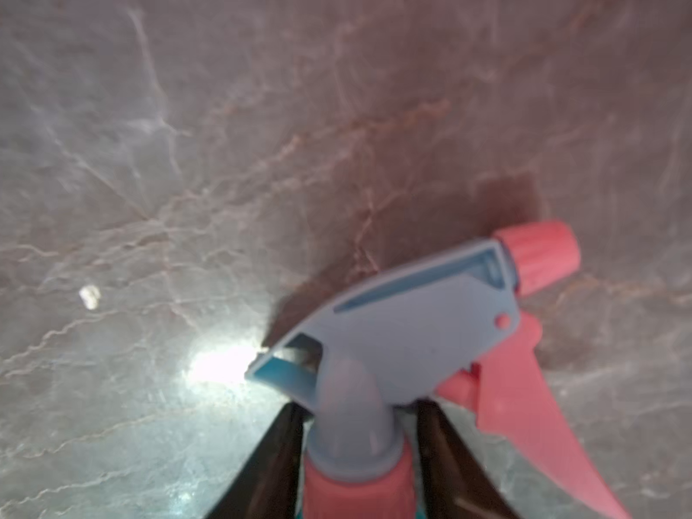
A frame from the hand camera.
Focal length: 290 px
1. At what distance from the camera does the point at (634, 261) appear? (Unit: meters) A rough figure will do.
0.08
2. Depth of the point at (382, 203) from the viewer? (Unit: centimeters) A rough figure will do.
8
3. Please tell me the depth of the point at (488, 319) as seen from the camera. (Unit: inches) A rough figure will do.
3
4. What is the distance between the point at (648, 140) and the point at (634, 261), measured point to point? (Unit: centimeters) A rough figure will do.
3
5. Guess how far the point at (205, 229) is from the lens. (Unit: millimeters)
79
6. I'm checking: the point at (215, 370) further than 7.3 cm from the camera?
yep
